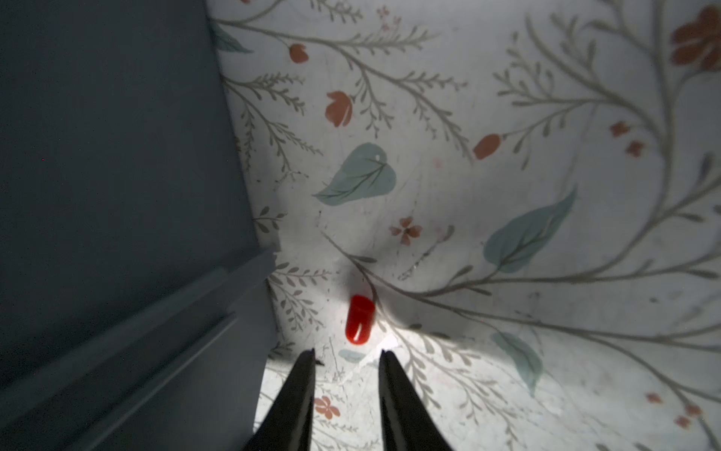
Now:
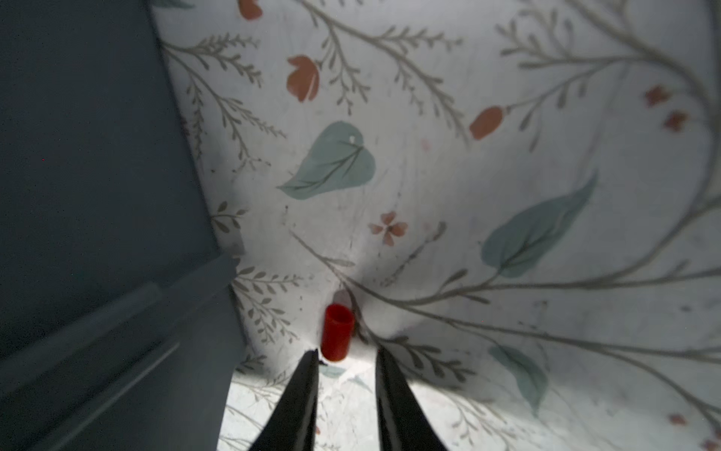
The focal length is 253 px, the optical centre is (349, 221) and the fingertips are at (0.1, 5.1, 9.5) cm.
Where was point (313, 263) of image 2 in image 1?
[341, 260]
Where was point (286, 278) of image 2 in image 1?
[316, 273]
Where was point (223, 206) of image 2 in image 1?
[265, 211]
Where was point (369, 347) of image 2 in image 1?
[386, 334]
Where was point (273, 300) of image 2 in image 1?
[304, 291]
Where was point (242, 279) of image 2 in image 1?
[277, 273]
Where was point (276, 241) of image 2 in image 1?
[309, 241]
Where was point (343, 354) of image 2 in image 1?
[364, 339]
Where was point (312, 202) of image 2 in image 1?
[342, 208]
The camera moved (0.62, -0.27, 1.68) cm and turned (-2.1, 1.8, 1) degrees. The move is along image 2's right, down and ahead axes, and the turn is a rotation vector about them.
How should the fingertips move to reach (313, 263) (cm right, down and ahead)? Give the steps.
Same point in image 1: (341, 260)
Lens distortion: small
With the camera's turn undone = (341, 260) rotated by (2.1, -1.8, -1) degrees = (334, 251)
Shift in x = 334 - 313 = 21 px
Pixels from centre = 334 - 349 = -15 px
Depth = (focal length * move right - pixels from centre * move ahead) / shift = (253 * 0.62 - (-15) * 1.68) / 21 = (156.86 - (-25.2)) / 21 = 182.06 / 21 = 8.7 cm
Right of the camera = (x - centre x) * depth / focal length = (313 - 349) * 8.7 / 253 = -1.2 cm
Down from the camera = (y - centre y) * depth / focal length = (263 - 221) * 8.7 / 253 = 1.4 cm
From the fingertips = (right, down, depth) - fingertips = (-1.2, 1.4, 8.7) - (0.1, 5.1, 9.5) = (-1.3, -3.7, -0.8) cm
Between the fingers? no
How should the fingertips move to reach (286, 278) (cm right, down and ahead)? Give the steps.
Same point in image 1: (316, 273)
Lens distortion: small
With the camera's turn undone = (316, 273) rotated by (2.1, -1.8, -1) degrees = (309, 264)
Shift in x = 309 - 286 = 23 px
Pixels from centre = 309 - 349 = -40 px
Depth = (focal length * move right - pixels from centre * move ahead) / shift = (253 * 0.62 - (-40) * 1.68) / 23 = (156.86 - (-67.2)) / 23 = 224.06 / 23 = 9.7 cm
Right of the camera = (x - centre x) * depth / focal length = (286 - 349) * 9.7 / 253 = -2.4 cm
Down from the camera = (y - centre y) * depth / focal length = (278 - 221) * 9.7 / 253 = 2.2 cm
From the fingertips = (right, down, depth) - fingertips = (-2.4, 2.2, 9.7) - (0.1, 5.1, 9.5) = (-2.5, -2.9, 0.2) cm
Between the fingers? no
